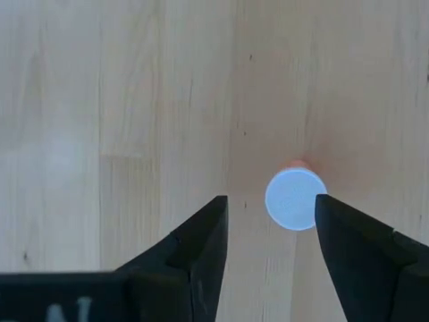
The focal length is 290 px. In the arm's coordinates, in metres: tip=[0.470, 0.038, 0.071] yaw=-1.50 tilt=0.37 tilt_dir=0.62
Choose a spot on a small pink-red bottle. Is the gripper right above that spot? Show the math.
Small pink-red bottle: pixel (295, 197)
Where the gripper would land: (277, 202)
Gap right in the picture ≈ 0.007 m
Gap up in the picture ≈ 0.001 m
Picture right, in the arm's axes = (cos(yaw), sin(yaw)) = (cos(-1.50), sin(-1.50)) = (0.071, -0.997)
Picture up, in the arm's axes = (-sin(yaw), cos(yaw)) = (0.997, 0.071)
Move = gap right × picture right + gap up × picture up = 0.007 × (0.071, -0.997) + 0.001 × (0.997, 0.071) = (0.001, -0.007) m
Target = tip + move = (0.470, 0.038) + (0.001, -0.007) = (0.471, 0.031) m
Length of the move = √(0.001² + (-0.007)²) = 0.007 m
Lined up (within 0.02 m)? 0.007 < 0.02, so yes
